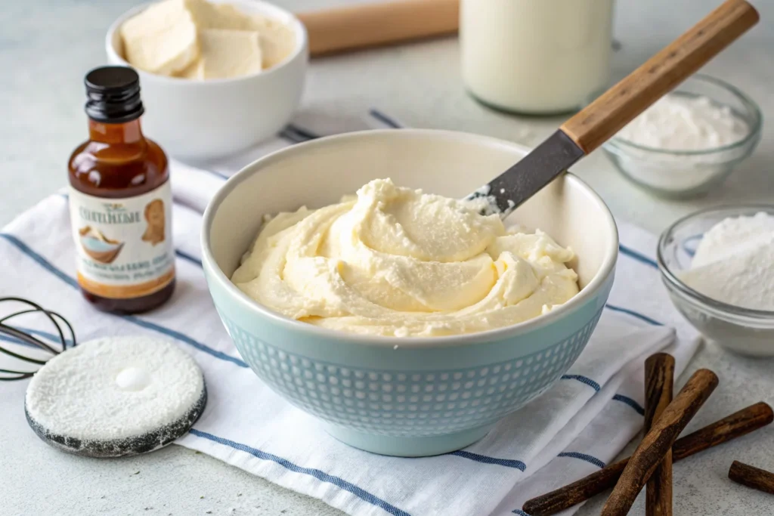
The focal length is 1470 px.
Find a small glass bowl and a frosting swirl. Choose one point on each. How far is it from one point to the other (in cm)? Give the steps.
Small glass bowl: pixel (690, 162), depth ≈ 81.3 cm
Frosting swirl: pixel (404, 265), depth ≈ 62.6 cm
Difference across the image ≈ 17.1 cm
Depth difference = 81.3 - 62.6 = 18.7 cm
Distance = sqrt(difference across the image^2 + depth difference^2) = sqrt(17.1^2 + 18.7^2) = 25.3 cm
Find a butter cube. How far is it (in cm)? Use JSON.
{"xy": [229, 54], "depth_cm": 85.2}
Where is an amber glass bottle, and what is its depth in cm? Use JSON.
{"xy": [119, 201], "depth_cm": 70.1}
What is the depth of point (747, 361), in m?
0.71
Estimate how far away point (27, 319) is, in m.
0.72
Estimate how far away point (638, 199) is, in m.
0.85
